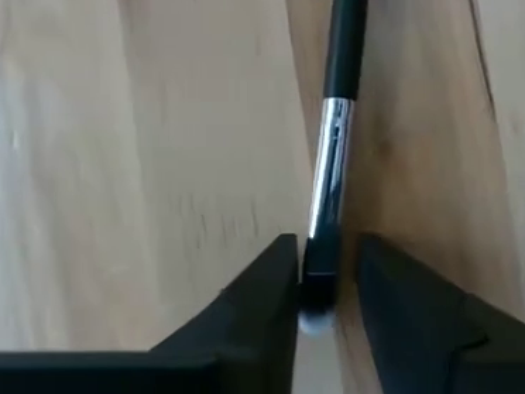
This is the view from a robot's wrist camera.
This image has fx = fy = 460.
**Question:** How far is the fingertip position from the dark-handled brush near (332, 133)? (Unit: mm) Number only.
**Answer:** 34

